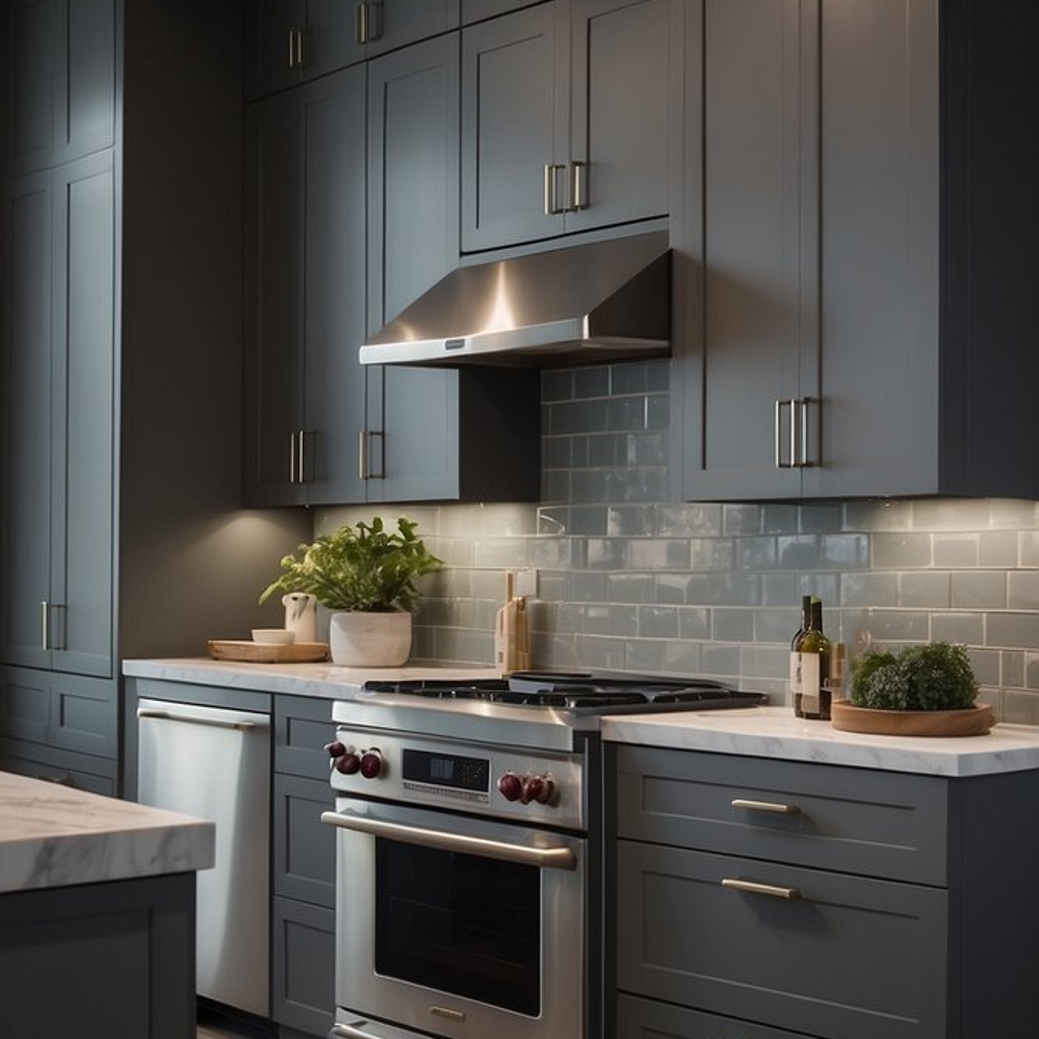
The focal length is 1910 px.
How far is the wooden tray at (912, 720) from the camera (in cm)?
340.2
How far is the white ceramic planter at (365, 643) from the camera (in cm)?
498.4
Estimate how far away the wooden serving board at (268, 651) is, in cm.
518.0
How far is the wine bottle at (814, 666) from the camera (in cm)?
377.0
